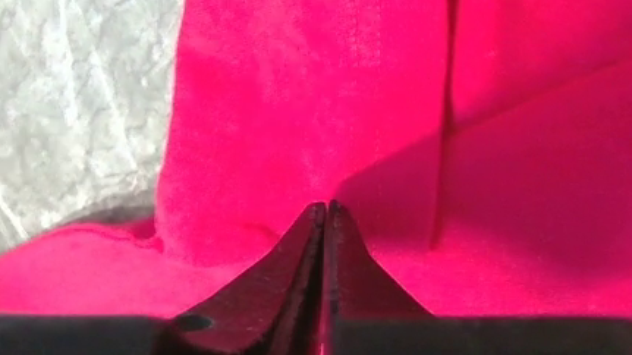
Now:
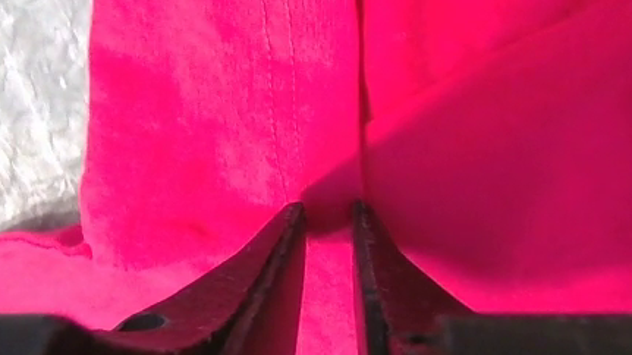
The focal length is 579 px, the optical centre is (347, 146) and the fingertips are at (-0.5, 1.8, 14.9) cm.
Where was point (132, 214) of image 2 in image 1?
[204, 212]
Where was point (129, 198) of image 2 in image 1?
[203, 196]
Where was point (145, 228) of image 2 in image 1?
[216, 225]
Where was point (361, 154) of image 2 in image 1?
[440, 164]
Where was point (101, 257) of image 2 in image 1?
[172, 251]
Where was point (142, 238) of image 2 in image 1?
[212, 235]
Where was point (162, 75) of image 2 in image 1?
[245, 78]
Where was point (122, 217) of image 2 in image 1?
[194, 214]
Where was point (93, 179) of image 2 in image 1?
[170, 175]
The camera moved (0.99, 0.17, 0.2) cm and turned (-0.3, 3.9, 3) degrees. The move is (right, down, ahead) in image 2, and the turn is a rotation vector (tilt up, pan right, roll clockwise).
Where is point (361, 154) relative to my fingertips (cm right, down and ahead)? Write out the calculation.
Same point in image 1: (440, 164)
Lens distortion: small
Corrected for the turn = (440, 164) rotated by (0.3, -3.9, -3) degrees = (401, 157)
Shift in x = 401 - 361 = 40 px
Pixels from centre = 401 - 347 = 54 px
Depth = (focal length × move right - pixels from centre × move ahead) / shift = (579 × 0.99 - 54 × 0.2) / 40 = (573.21 - 10.8) / 40 = 562.41 / 40 = 14.1 cm
Right of the camera = (x - centre x) × depth / focal length = (361 - 347) × 14.1 / 579 = 0.3 cm
Down from the camera = (y - centre y) × depth / focal length = (154 - 146) × 14.1 / 579 = 0.2 cm
Offset = (right, down, depth) - fingertips = (0.3, 0.2, 14.1) - (-0.5, 1.8, 14.9) = (0.8, -1.6, -0.8) cm
Would closing now pinch that exact spot? maybe
